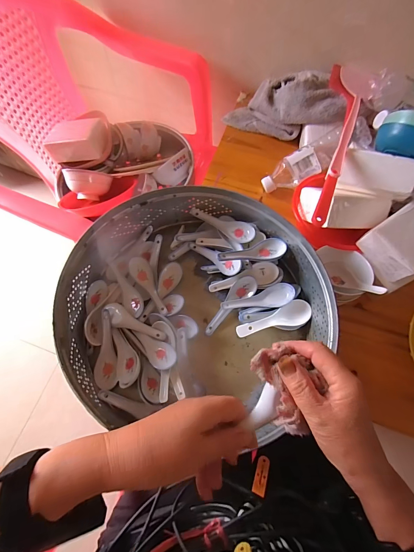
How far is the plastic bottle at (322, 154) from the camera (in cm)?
56.9
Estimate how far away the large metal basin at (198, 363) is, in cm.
47.9
